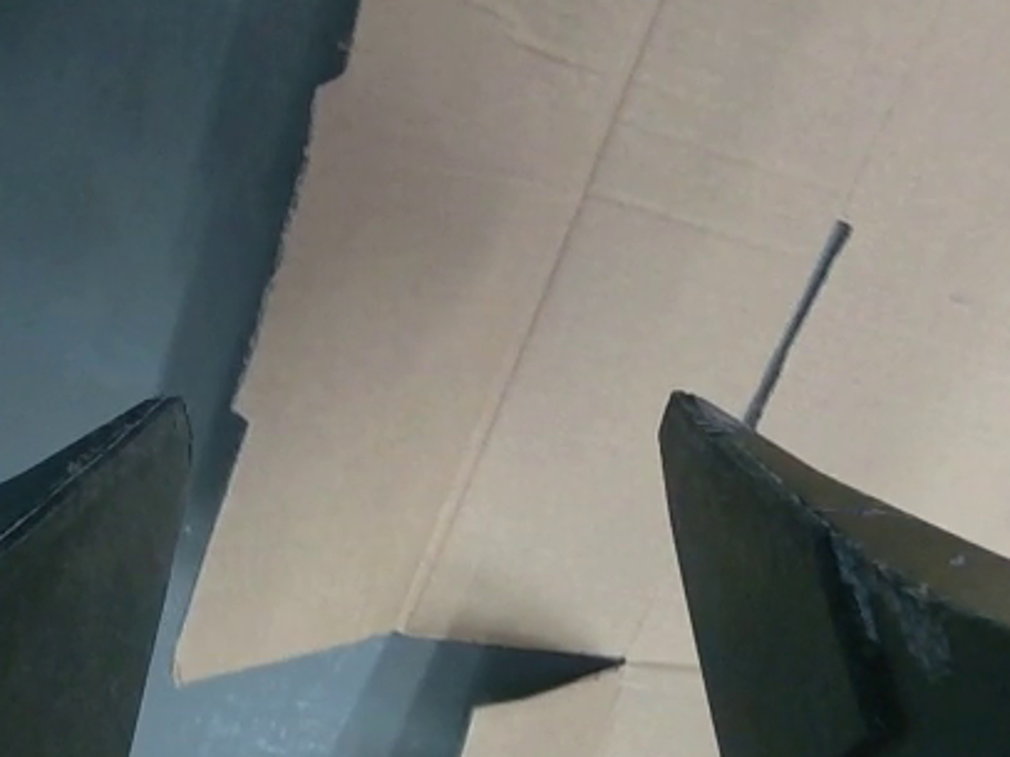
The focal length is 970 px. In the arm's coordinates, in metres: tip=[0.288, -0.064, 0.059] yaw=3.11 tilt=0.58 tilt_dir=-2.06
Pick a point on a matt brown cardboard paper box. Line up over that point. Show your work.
Matt brown cardboard paper box: pixel (646, 53)
Spot straight below the gripper: (357, 315)
Offset right in the image ≈ 0.059 m
Offset up in the image ≈ 0.048 m
Image right, in the arm's axes = (cos(yaw), sin(yaw)) = (cos(3.11), sin(3.11)) = (-1.000, 0.032)
Image up, in the arm's axes = (-sin(yaw), cos(yaw)) = (-0.032, -1.000)
Move = offset right × image right + offset up × image up = 0.059 × (-1.000, 0.032) + 0.048 × (-0.032, -1.000) = (-0.061, -0.046) m
Target = tip + move = (0.288, -0.064) + (-0.061, -0.046) = (0.227, -0.110) m
Distance to move = √((-0.061)² + (-0.046)²) = 0.076 m
Lined up before moving (within 0.02 m)? 0.076 ≥ 0.02, so no
